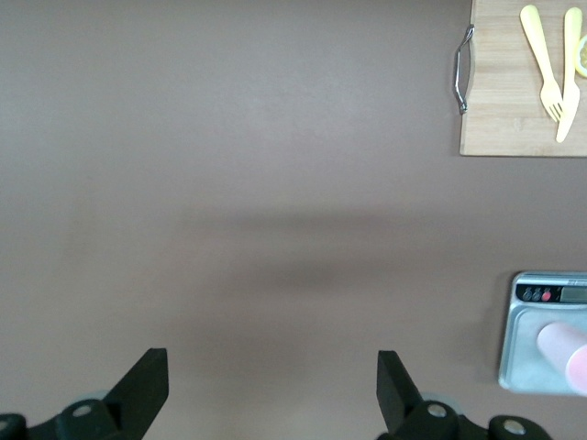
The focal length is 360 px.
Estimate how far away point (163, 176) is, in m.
0.551
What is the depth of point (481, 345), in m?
0.589
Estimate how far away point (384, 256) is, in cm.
56.5
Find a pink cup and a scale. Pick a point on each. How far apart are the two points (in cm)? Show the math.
Pink cup: at (561, 343), depth ≈ 49.8 cm
Scale: at (548, 300), depth ≈ 54.7 cm
Gap across the image ≈ 5.3 cm
Depth gap = 54.7 − 49.8 = 4.9 cm
Total distance = √(gap across the image² + depth gap²) = √(5.3² + 4.9²) = 7.2 cm
